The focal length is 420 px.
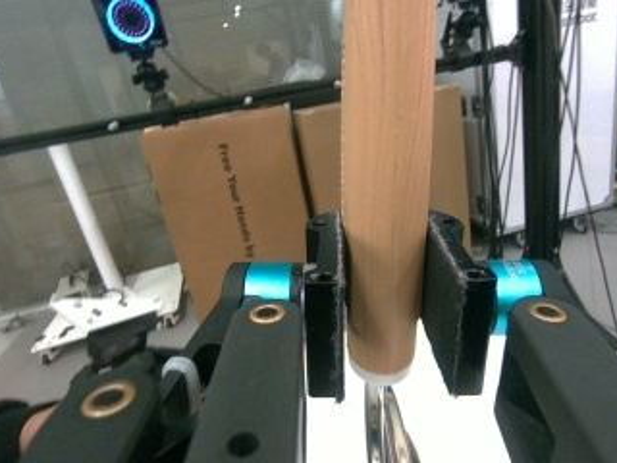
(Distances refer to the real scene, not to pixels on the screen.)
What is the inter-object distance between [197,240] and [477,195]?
145.4 cm

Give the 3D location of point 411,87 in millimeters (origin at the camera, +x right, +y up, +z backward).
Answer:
(21, 29, -84)

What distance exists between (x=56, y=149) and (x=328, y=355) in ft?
7.424

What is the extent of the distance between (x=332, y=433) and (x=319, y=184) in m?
1.498

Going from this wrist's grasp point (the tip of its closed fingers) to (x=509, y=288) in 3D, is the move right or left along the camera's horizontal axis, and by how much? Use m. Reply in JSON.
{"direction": "right", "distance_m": 0.023}

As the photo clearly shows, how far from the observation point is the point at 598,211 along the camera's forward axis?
237.5 centimetres

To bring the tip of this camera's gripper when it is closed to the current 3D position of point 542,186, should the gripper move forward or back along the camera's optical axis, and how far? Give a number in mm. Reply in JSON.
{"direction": "forward", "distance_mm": 1177}

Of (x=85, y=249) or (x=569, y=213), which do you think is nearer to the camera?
(x=569, y=213)

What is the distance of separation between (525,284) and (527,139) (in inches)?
54.97

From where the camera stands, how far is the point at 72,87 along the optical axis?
86.48 inches

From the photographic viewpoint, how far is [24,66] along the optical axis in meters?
2.136

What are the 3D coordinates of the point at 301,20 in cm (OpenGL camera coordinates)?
(-3.2, 109.6, -217.3)

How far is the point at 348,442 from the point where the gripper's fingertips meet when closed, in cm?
41.1

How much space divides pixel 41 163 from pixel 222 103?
5.693 feet

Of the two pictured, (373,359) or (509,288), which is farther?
(373,359)

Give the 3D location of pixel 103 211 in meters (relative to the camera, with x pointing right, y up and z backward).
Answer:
(-1.185, 0.118, -2.510)

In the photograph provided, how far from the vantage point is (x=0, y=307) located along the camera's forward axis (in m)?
2.545

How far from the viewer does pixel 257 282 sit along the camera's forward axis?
0.287 ft

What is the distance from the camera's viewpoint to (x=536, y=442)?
0.064 m

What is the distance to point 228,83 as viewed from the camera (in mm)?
2221

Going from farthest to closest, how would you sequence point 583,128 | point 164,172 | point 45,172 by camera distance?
point 45,172, point 583,128, point 164,172

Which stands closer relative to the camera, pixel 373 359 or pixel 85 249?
pixel 373 359

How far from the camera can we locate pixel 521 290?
0.257 feet

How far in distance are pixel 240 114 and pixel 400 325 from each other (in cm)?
183.5

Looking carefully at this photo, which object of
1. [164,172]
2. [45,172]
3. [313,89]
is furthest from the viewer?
[45,172]

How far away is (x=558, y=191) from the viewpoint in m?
1.299

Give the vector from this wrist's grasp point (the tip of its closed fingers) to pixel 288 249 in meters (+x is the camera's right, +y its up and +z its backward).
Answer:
(-0.111, -0.083, -1.953)
